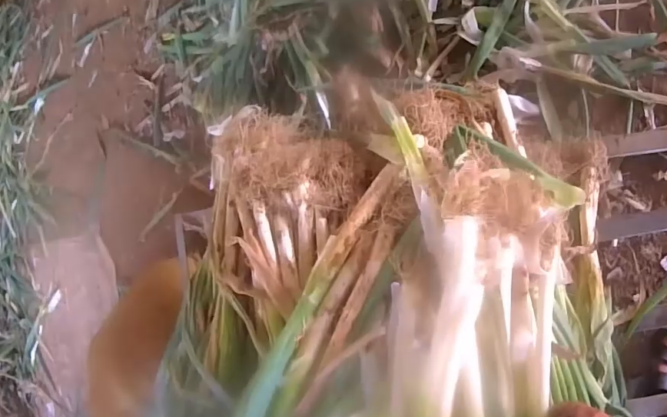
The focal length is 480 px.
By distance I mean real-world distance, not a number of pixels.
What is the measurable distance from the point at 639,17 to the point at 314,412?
1.11 metres

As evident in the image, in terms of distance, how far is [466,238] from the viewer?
484mm

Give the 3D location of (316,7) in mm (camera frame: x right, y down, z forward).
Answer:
(-68, -501, 1129)

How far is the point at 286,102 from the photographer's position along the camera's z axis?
4.108 ft

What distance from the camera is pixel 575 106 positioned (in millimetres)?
962

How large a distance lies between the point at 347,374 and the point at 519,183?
33.0cm

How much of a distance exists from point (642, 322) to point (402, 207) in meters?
0.49

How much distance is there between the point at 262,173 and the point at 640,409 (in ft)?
2.47

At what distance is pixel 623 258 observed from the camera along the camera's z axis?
921mm

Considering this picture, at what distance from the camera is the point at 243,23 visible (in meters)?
1.21

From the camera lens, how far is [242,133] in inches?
29.41

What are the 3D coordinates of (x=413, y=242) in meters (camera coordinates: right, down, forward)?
(0.099, 0.042, 0.578)

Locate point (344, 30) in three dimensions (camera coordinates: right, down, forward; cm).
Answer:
(0.9, -43.3, 111.4)

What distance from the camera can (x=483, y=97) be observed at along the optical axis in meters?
0.73

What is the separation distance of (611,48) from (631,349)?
72.0cm

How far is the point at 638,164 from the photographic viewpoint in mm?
901

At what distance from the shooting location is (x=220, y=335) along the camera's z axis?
703 millimetres
